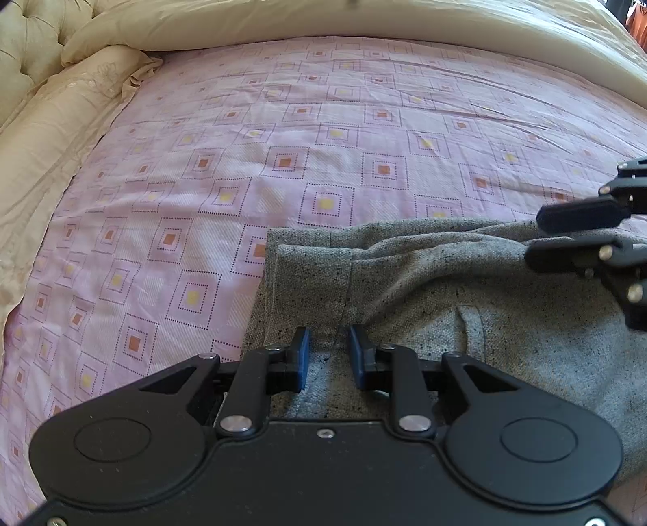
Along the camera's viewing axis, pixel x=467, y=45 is 366 millimetres out.
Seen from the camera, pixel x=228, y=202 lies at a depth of 223 millimetres.
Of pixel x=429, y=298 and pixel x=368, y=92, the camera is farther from pixel x=368, y=92.
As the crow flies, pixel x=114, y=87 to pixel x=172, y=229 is 412 millimetres.
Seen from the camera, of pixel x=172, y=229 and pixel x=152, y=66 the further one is pixel x=152, y=66.
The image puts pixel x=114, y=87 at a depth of 375 millimetres.
